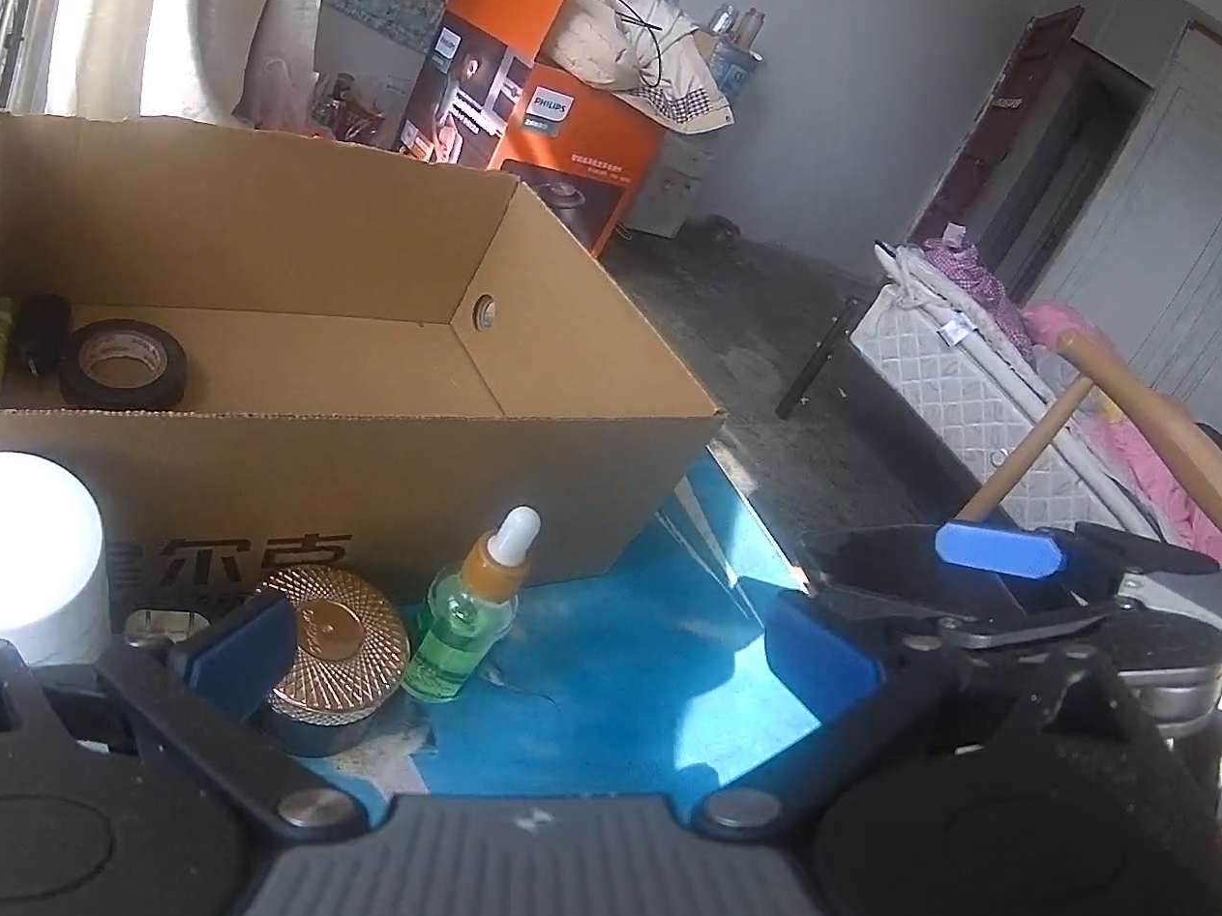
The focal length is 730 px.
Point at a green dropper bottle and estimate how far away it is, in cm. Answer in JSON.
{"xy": [473, 600], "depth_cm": 24.7}
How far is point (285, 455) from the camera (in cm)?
21.3
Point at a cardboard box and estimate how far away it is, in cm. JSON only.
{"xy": [349, 421], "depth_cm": 21.4}
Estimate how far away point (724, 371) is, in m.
1.871
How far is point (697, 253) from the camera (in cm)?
257.3
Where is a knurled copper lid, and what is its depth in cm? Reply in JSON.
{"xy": [355, 648], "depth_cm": 23.2}
